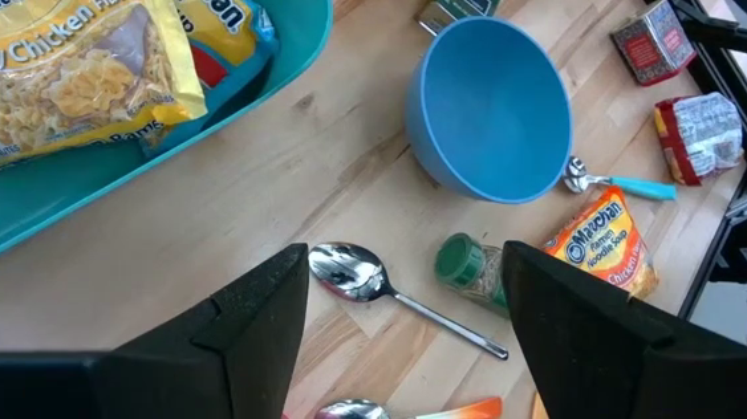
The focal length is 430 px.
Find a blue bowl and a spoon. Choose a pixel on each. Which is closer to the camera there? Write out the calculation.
Blue bowl: pixel (487, 100), depth: about 40.0 cm
Spoon: pixel (345, 265), depth: about 32.6 cm
Comparison: 32.6 < 40.0
Closer to the camera: spoon
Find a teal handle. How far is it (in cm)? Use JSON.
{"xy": [658, 191], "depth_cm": 49.4}
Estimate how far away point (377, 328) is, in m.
0.336
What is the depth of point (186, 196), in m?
0.292
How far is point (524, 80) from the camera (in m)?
0.380
